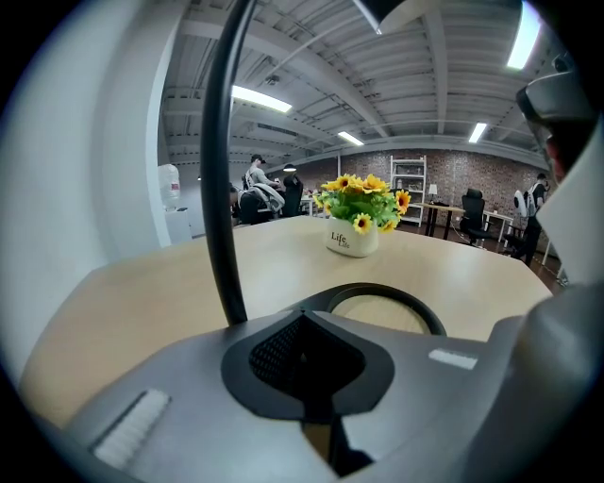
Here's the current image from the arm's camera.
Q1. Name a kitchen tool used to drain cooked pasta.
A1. A colander

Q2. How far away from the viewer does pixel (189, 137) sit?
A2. 279 centimeters

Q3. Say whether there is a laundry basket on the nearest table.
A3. No, there is no laundry basket on the nearest table.

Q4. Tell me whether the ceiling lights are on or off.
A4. The ceiling lights are on.

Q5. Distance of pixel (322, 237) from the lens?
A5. 42 centimeters

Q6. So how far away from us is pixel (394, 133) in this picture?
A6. 331 centimeters

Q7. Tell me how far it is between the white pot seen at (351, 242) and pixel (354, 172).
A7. 507 centimeters

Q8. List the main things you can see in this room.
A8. Yellow flowers in a pot, tables, office chairs, shelves, people, ceiling lights

